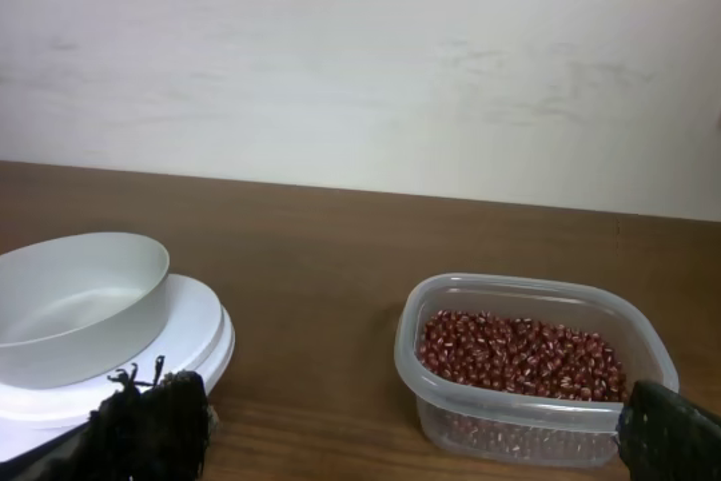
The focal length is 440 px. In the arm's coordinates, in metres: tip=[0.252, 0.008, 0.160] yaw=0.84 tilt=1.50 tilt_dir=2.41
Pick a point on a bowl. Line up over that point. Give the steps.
Bowl: at (82, 301)
Where the gripper would land: below the image
Offset right in the image ≈ -0.245 m
Offset up in the image ≈ 0.188 m
Image right, in the arm's axes = (cos(yaw), sin(yaw)) = (cos(0.84), sin(0.84)) = (0.667, 0.745)
Image up, in the arm's axes = (-sin(yaw), cos(yaw)) = (-0.745, 0.667)
Move = offset right × image right + offset up × image up = -0.245 × (0.667, 0.745) + 0.188 × (-0.745, 0.667) = (-0.303, -0.057) m
Target = tip + move = (0.252, 0.008) + (-0.303, -0.057) = (-0.051, -0.049) m
Length of the move = √((-0.303)² + (-0.057)²) = 0.308 m
Lined up before the move (within 0.02 m)? 0.308 ≥ 0.02, so no
